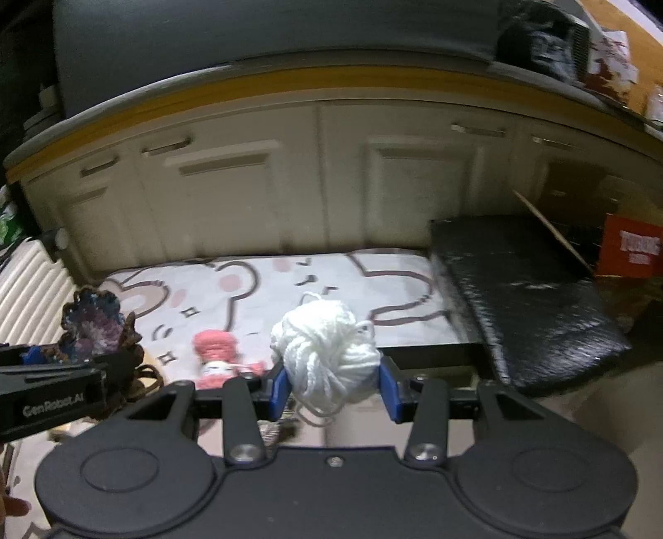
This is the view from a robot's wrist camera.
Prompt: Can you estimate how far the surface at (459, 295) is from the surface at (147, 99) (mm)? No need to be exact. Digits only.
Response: 562

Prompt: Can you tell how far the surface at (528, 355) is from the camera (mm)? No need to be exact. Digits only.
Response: 318

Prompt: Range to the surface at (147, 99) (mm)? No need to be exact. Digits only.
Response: 343

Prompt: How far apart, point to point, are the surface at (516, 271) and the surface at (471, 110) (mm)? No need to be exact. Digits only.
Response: 274

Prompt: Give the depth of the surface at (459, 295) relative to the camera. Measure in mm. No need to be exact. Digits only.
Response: 419

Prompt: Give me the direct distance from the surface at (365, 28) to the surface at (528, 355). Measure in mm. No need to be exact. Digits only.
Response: 470

